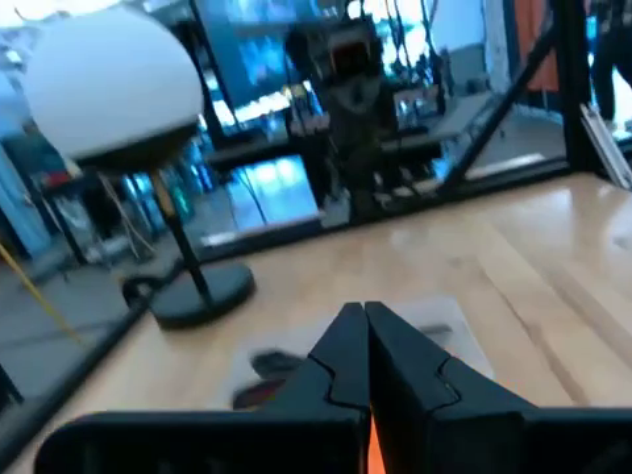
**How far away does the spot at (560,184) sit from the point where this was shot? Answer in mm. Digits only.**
688

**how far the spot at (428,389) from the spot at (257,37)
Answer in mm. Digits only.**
1452

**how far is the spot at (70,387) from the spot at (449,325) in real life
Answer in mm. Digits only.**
447

